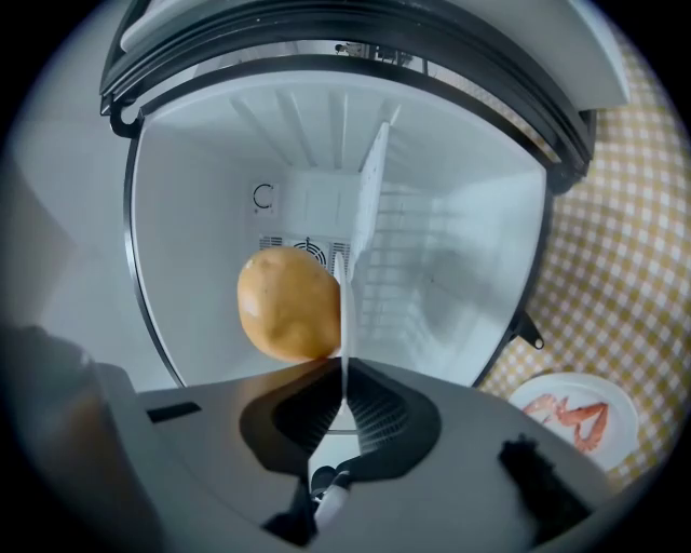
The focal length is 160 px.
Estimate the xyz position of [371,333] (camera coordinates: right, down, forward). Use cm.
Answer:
(6.3, 14.3, 38.7)

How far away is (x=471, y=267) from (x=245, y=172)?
0.403 meters

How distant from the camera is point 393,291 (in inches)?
13.92

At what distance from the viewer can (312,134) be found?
0.456 feet

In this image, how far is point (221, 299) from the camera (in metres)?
0.242

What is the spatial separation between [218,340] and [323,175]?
34.8cm

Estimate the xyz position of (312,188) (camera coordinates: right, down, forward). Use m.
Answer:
(-0.061, -0.158, 0.273)

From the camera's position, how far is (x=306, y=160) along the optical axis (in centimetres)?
21.5

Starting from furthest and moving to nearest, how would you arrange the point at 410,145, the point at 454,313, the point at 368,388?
1. the point at 454,313
2. the point at 410,145
3. the point at 368,388

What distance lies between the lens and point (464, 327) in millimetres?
206

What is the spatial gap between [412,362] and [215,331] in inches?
15.58

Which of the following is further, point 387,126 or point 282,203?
point 282,203

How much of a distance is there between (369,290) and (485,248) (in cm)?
22.8

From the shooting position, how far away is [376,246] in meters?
0.320

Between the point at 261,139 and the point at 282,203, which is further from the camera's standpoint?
the point at 282,203

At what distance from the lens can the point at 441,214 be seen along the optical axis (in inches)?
11.09

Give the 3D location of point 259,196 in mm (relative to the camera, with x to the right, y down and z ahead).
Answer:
(-162, -148, 267)

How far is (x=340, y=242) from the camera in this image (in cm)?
31.0

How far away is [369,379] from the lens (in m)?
0.077

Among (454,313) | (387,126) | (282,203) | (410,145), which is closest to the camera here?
(387,126)

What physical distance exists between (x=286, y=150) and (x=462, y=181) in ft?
0.840

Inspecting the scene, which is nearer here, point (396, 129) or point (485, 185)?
point (396, 129)

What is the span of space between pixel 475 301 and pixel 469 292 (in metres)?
0.019
